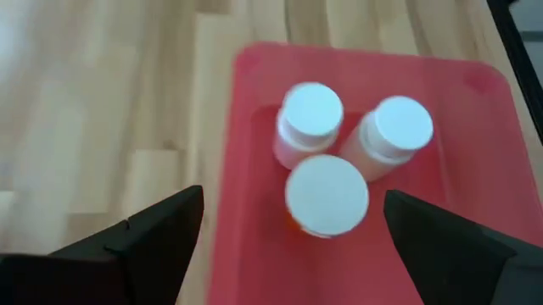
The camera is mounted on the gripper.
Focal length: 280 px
Is there more horizontal room between the white bottle located at (393, 132) and the right edge of the photo than between it and the left edge?
=> no
With the gripper at the image centre, which of its sides is less likely to bump the white bottle located at (393, 132), left or right?
=> left
A caption banner slides in from one edge of the photo. From which edge, top or bottom, must it come to cover the white bottle located at (393, 132) before the white cap located at (327, 196)?
=> top
